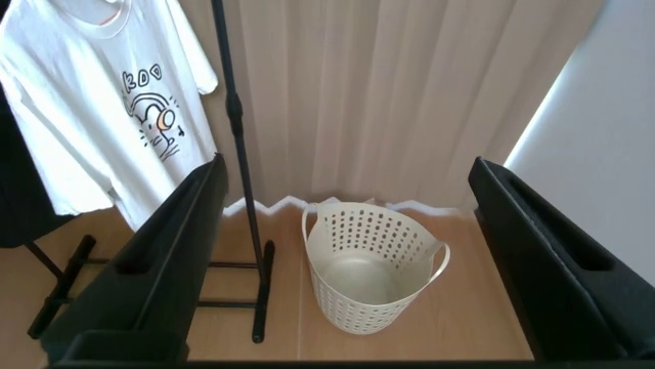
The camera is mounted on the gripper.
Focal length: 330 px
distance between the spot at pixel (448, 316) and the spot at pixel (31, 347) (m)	1.33
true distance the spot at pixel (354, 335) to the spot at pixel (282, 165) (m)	0.71
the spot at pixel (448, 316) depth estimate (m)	1.14
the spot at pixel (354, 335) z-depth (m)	1.09
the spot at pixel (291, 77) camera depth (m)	1.08
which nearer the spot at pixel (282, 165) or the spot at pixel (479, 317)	spot at pixel (479, 317)
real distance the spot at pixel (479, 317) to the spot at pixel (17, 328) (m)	1.50
